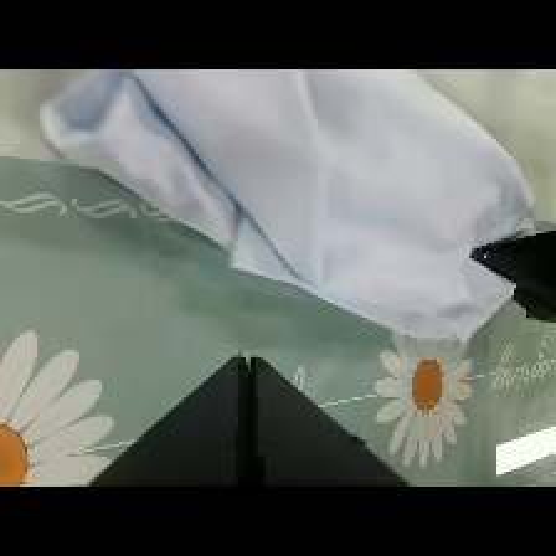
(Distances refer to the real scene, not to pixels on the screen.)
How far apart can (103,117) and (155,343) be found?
0.113m

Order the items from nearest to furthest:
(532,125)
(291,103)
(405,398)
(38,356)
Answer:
(38,356), (291,103), (405,398), (532,125)

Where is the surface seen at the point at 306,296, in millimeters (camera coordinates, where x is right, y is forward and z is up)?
(30, 370, -5)

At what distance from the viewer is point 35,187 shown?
10.43 inches

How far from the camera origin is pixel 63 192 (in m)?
0.273

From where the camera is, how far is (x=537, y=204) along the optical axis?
1.803ft

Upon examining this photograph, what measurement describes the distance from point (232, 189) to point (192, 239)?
35 mm

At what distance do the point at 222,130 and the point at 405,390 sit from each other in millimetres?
235

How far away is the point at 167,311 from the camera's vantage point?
0.308 metres

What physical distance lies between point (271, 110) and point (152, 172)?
79 millimetres

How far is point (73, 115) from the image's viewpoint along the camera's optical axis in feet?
0.902

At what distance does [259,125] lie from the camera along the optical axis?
326 millimetres

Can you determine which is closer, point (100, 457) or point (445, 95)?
point (100, 457)

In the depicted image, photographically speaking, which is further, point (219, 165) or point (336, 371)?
point (336, 371)

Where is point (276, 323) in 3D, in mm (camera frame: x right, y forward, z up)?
(11, 354, -21)

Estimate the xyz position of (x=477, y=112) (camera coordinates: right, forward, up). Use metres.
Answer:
(0.178, 0.483, 0.142)

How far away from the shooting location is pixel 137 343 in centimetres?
29.8

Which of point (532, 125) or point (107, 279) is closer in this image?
point (107, 279)

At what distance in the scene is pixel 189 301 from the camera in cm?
31.6

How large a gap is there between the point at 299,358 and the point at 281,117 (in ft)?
0.470

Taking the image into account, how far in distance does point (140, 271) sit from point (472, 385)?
31.5cm

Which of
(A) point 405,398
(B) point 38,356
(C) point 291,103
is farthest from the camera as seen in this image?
(A) point 405,398

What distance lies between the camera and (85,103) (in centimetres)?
27.8
